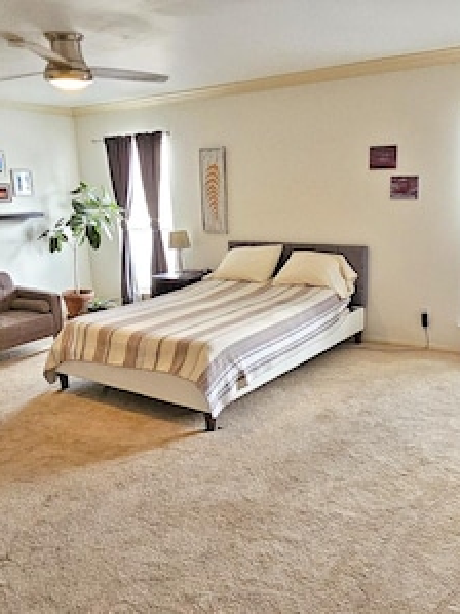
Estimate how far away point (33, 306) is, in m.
4.982
